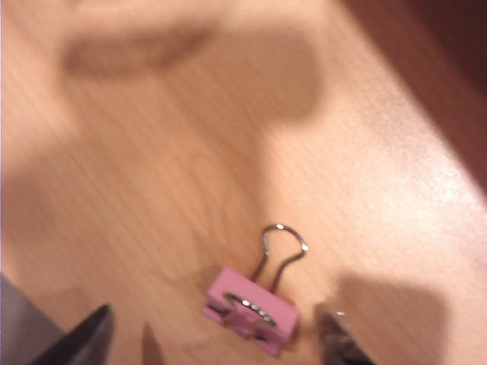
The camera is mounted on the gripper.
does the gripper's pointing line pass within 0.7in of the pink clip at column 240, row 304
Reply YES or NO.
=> YES
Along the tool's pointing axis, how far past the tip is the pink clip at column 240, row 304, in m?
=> 0.006m along the approach axis.
